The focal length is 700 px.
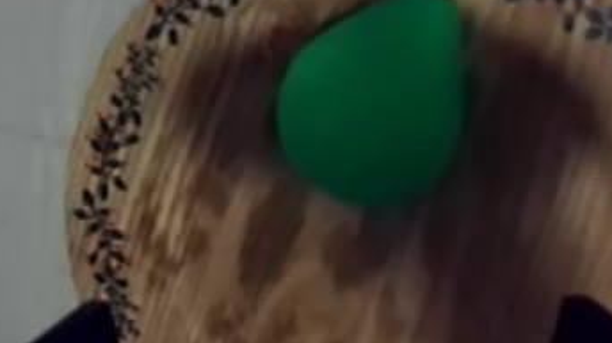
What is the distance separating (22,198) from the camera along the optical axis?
34.3 centimetres

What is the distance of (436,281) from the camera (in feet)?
0.937

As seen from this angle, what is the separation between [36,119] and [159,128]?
75 millimetres

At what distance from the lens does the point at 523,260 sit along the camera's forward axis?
272 millimetres

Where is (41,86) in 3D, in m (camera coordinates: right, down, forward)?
(-0.131, -0.042, 0.324)

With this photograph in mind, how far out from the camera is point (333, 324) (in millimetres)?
304

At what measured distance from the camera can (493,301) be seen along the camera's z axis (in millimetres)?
280

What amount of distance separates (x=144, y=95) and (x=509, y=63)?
0.517 feet

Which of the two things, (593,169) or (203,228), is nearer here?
(593,169)

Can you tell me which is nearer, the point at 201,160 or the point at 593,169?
the point at 593,169

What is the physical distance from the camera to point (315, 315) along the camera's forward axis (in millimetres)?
305

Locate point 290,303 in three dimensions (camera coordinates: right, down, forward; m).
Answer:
(-0.007, 0.059, 0.307)

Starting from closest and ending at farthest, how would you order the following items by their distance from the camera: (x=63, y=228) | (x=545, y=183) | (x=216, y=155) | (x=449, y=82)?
(x=449, y=82) → (x=545, y=183) → (x=216, y=155) → (x=63, y=228)

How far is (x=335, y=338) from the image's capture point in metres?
0.305

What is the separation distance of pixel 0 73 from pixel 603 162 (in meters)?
0.289

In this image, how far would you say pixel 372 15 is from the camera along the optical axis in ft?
0.792

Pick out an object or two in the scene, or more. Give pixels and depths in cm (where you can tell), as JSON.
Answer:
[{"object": "board", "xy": [584, 281]}, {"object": "pear", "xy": [378, 105], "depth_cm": 23.2}]

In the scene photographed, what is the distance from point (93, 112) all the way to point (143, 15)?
0.052 meters
